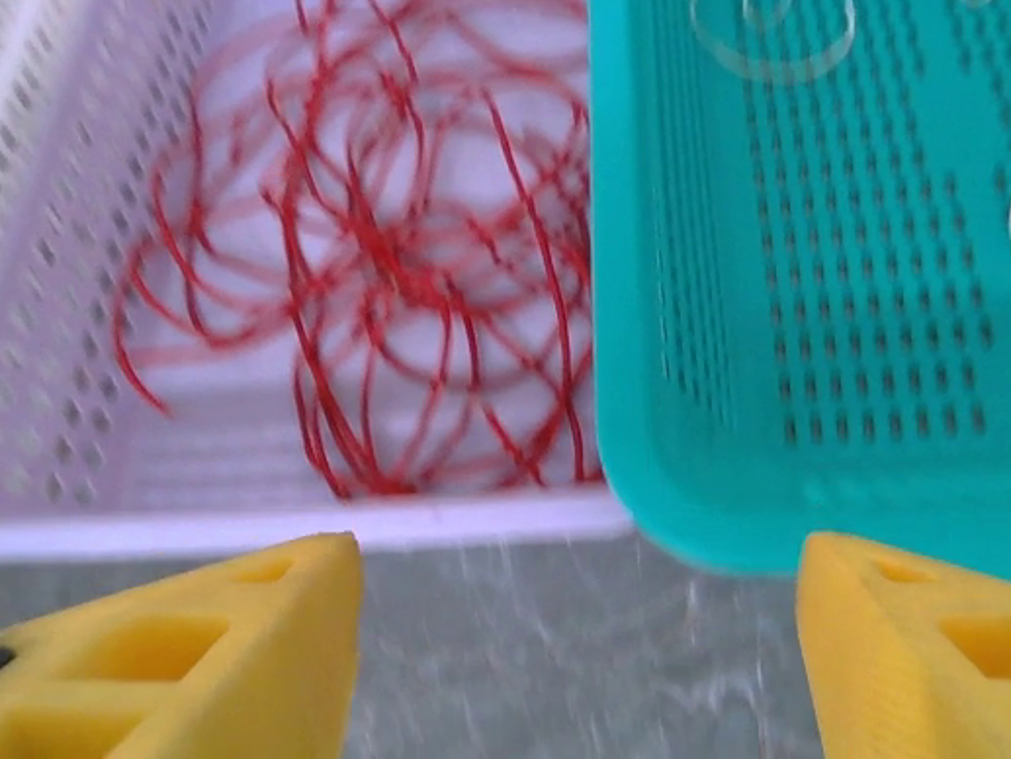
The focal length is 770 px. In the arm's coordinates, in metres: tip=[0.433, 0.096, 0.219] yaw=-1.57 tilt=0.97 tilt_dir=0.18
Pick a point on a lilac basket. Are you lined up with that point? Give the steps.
Lilac basket: at (239, 521)
Spot straight below the gripper: (721, 645)
Gap right in the image ≈ -0.128 m
Gap up in the image ≈ 0.030 m
Image right, in the arm's axes = (cos(yaw), sin(yaw)) = (cos(-1.57), sin(-1.57)) = (0.001, -1.000)
Image up, in the arm's axes = (-sin(yaw), cos(yaw)) = (1.000, 0.001)
Move = gap right × image right + gap up × image up = -0.128 × (0.001, -1.000) + 0.030 × (1.000, 0.001) = (0.030, 0.128) m
Goal = tip + move = (0.433, 0.096) + (0.030, 0.128) = (0.463, 0.224) m
Distance to move = √(0.030² + 0.128²) = 0.131 m
Lined up (within 0.02 m)? 0.131 ≥ 0.02, so no
